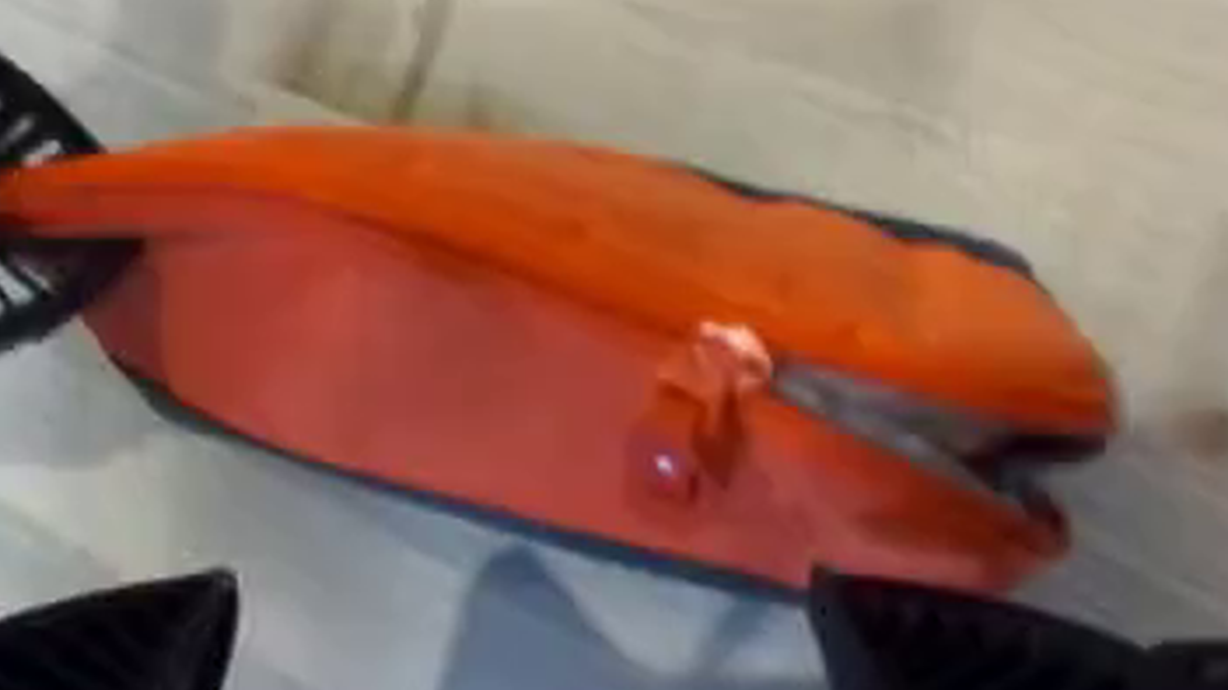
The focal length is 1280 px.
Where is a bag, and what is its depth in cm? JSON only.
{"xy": [418, 292], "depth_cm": 22.6}
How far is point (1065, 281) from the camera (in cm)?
26.3
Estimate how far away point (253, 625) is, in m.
0.335
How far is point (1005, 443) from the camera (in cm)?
20.6
